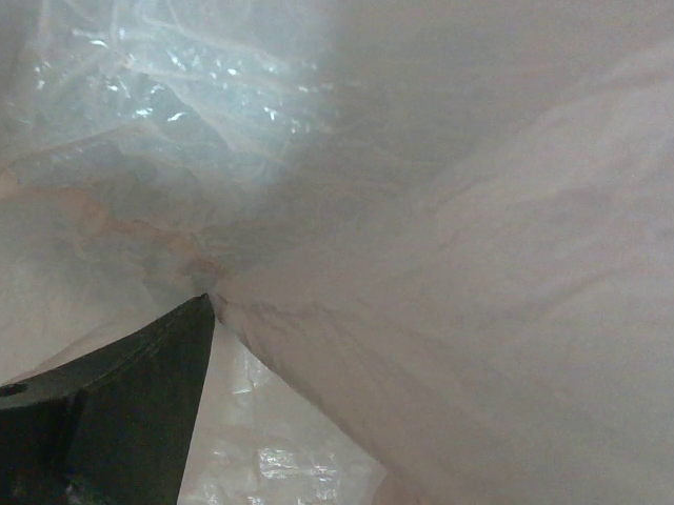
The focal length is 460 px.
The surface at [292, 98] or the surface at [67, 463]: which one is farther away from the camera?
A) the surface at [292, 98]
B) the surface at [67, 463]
A) the surface at [292, 98]
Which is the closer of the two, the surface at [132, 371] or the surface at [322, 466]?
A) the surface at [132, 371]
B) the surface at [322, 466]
A) the surface at [132, 371]
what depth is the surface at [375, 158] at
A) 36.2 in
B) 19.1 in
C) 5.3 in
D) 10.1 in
C) 5.3 in
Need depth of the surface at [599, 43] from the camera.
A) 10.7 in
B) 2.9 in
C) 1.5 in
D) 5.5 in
D) 5.5 in
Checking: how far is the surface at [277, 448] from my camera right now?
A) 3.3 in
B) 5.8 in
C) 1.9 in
B) 5.8 in
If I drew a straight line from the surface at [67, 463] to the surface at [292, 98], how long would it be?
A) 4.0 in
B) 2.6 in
A) 4.0 in
